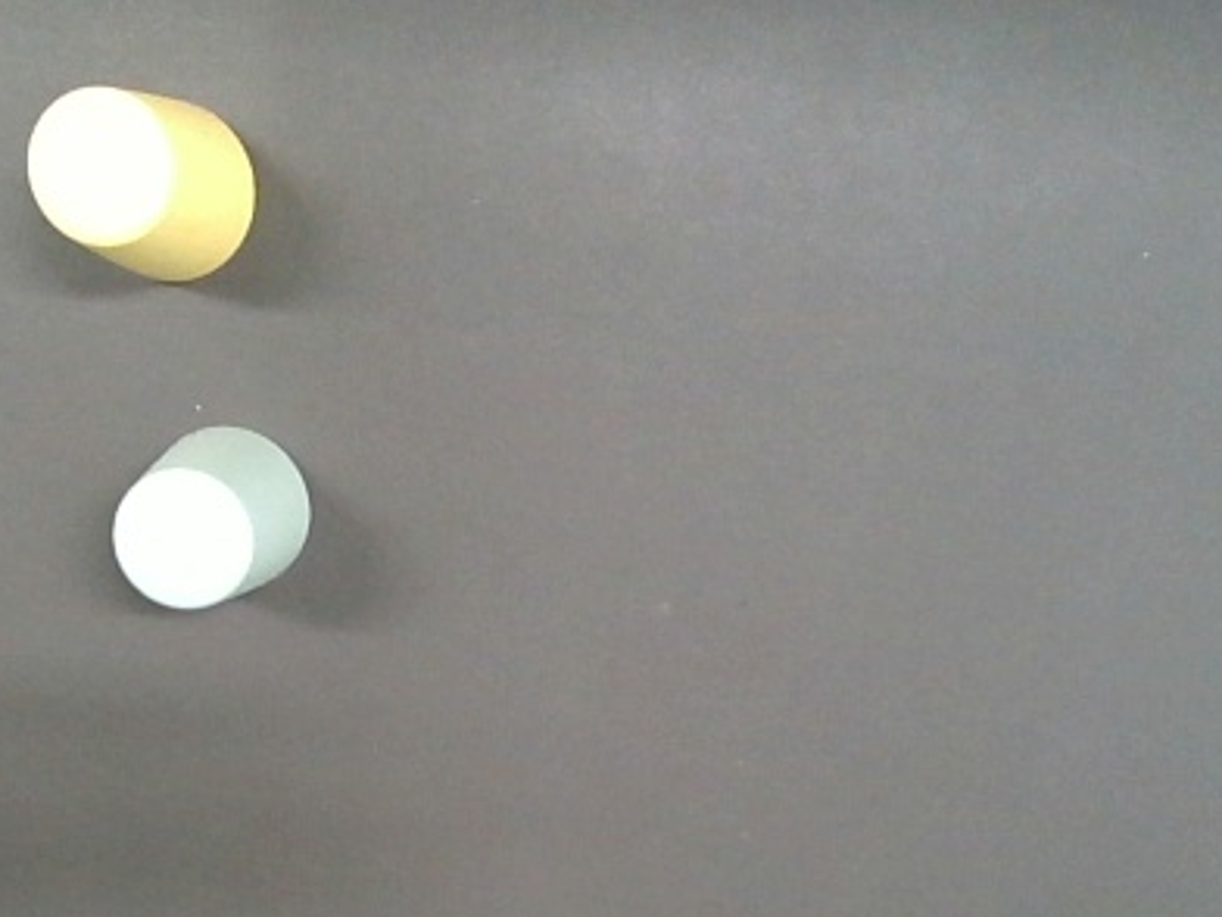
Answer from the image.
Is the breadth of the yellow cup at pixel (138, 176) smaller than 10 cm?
yes

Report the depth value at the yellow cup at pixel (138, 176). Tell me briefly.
Around 44.3 cm.

